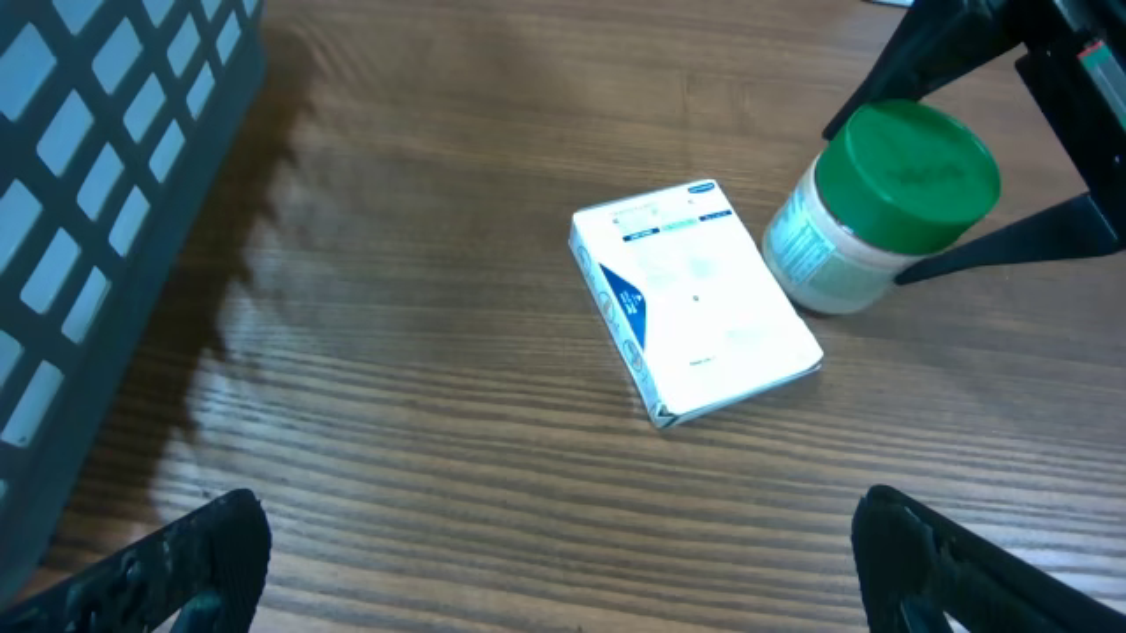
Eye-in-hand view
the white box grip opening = 3.1 inches
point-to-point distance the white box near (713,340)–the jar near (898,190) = 3.6 inches
